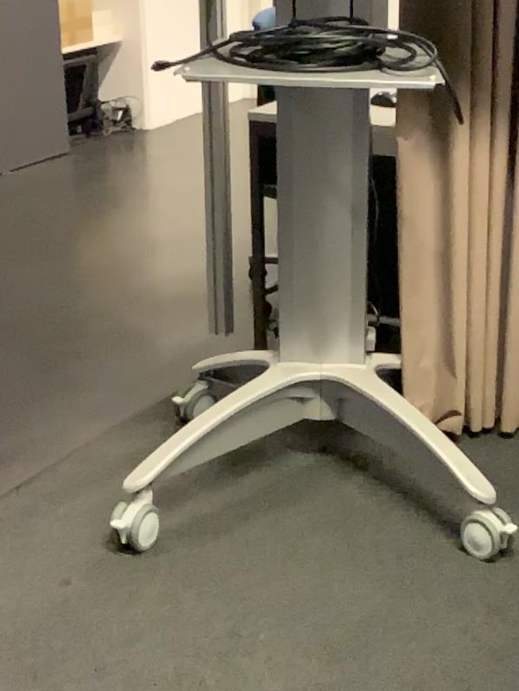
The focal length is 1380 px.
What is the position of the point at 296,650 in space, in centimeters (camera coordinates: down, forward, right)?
(58, 265, 7)

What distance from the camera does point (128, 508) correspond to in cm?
300

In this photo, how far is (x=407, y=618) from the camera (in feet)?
9.02

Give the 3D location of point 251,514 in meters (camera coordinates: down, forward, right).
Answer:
(0.39, 3.16, -0.02)

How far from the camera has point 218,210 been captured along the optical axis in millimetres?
3454

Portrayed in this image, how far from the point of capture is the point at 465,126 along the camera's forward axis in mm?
3264

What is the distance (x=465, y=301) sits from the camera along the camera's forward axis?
11.2 ft

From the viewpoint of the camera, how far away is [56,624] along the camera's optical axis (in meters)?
2.75

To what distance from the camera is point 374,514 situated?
3.16m

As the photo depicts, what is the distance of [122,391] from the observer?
3.86 m

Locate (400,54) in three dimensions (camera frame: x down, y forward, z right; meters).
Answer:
(-0.60, 2.85, 0.29)

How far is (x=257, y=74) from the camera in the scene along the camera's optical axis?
112 inches
